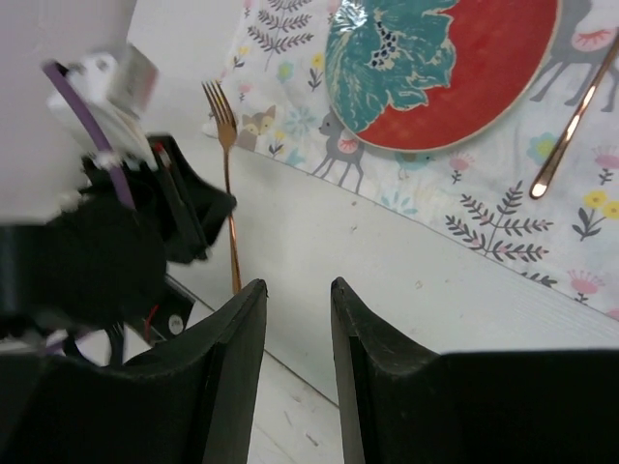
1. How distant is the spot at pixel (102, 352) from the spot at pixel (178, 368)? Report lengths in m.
Somewhere around 0.704 m.
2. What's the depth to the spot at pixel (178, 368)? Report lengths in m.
0.064 m.
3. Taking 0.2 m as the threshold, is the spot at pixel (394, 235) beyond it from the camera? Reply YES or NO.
YES
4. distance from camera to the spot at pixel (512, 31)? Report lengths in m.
0.320 m from the camera.
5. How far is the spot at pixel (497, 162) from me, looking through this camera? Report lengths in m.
0.333 m or so.
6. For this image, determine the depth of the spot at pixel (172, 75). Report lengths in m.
Roughly 0.585 m.
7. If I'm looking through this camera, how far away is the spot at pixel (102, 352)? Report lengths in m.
I'd say 0.654 m.
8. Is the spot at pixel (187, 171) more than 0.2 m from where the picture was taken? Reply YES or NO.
YES
